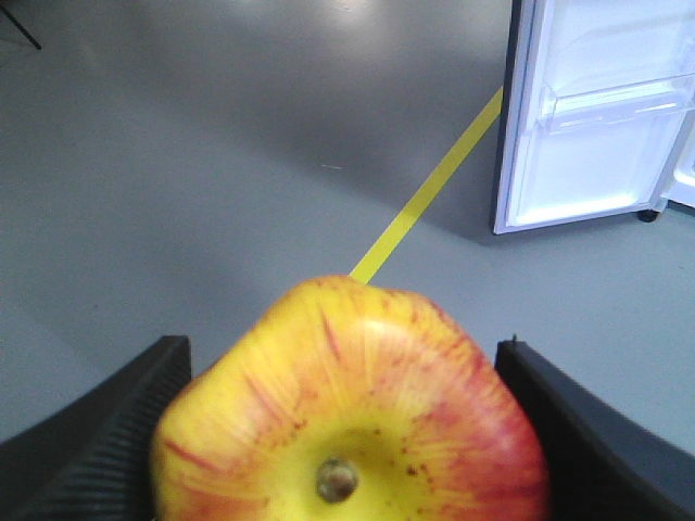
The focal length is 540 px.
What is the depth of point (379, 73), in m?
1.893
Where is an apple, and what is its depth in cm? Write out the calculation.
Pixel: (355, 407)
Edges: (176, 398), (513, 398)
Size in the image = 513 − 176 = 337 px
Real size ≈ 6.0 cm
Depth = focal length × real size ÷ size in the image = 540 × 6.0 ÷ 337 = 9.6 cm
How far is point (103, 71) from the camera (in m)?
2.177
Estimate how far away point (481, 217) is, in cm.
140.7
